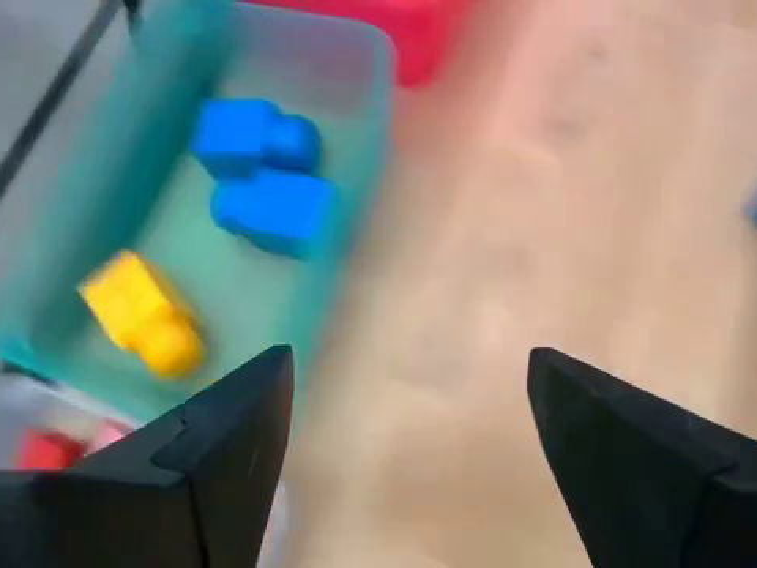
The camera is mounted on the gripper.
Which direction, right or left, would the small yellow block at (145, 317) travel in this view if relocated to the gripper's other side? right
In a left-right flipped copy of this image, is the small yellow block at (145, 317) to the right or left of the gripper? right
